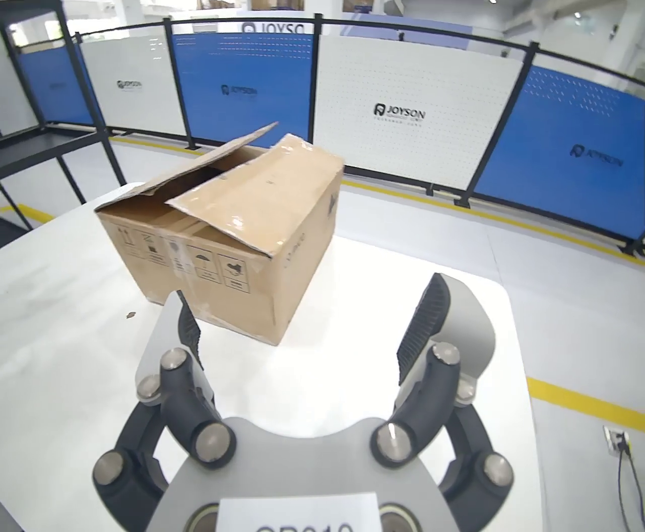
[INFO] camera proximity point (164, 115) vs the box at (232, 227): the box at (232, 227)
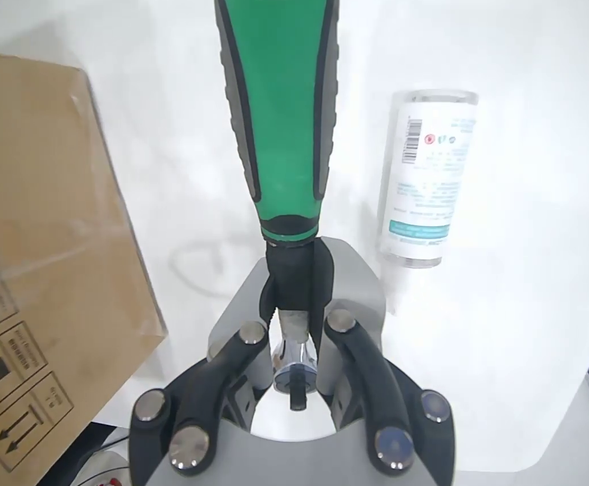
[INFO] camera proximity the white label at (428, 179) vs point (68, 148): the white label at (428, 179)
